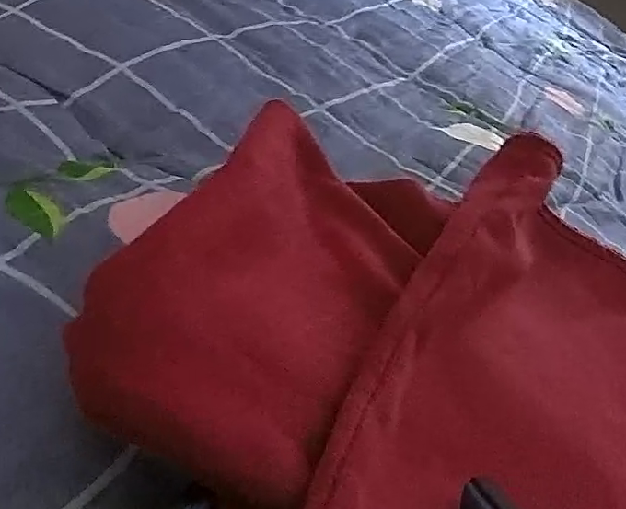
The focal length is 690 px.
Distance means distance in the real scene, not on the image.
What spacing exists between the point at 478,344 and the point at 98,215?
0.130 meters

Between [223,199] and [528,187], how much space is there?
0.138 metres

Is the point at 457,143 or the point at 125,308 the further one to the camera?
the point at 457,143

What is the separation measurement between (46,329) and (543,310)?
0.596 ft

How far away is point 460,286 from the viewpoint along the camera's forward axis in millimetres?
225

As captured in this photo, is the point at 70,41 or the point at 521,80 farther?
the point at 521,80

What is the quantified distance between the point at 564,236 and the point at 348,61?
0.180 metres

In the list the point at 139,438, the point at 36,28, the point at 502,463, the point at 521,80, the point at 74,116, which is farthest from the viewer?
the point at 521,80

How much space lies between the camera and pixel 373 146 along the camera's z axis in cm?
33.4

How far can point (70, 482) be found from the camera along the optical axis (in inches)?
5.48

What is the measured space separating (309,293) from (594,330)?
0.441 feet

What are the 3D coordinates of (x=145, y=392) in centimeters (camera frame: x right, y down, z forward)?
(-3.6, 2.9, 14.1)

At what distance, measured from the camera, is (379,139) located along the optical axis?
0.344m

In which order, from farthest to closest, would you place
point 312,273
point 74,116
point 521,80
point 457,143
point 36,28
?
point 521,80 → point 457,143 → point 36,28 → point 74,116 → point 312,273

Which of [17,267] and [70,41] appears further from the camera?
[70,41]

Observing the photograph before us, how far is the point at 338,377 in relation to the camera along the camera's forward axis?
0.171m

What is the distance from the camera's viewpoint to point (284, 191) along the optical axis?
221mm

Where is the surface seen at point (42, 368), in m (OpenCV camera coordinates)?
(-0.067, 0.027, 0.160)

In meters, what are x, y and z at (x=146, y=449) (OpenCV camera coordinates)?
(-0.036, 0.041, 0.140)

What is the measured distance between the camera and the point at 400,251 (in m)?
0.241

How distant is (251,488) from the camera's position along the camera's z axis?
139mm

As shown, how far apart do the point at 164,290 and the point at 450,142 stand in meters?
0.258

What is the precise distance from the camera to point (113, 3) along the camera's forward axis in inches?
13.02
